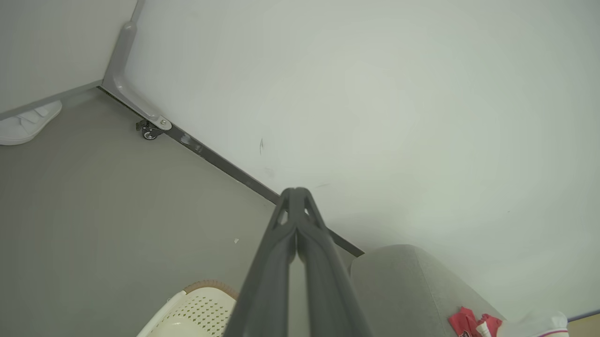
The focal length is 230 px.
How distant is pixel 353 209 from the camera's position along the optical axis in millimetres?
873

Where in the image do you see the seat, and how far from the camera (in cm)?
(403, 285), 59.3 cm

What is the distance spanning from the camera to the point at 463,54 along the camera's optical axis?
55.1 cm

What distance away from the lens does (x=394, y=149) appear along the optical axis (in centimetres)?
71.6

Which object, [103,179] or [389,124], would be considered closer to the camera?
[103,179]

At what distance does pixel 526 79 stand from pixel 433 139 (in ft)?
0.880

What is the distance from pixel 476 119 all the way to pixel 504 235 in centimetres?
58.7

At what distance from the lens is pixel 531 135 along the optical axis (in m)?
0.644

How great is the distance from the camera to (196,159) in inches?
29.56

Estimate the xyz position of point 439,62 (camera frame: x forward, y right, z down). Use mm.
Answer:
(568, 356, -251)

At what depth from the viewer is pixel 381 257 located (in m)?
0.703

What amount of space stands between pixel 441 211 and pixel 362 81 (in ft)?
1.932

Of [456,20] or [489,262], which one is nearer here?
[456,20]

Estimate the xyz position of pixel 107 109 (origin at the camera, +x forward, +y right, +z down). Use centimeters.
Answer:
(63.5, -54.7, -15.1)

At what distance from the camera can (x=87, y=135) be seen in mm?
551

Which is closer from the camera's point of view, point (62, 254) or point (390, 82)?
point (62, 254)

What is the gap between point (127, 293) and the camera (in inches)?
16.42

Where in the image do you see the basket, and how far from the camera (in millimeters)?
(197,313), 417 millimeters

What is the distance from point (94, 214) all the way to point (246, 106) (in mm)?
440
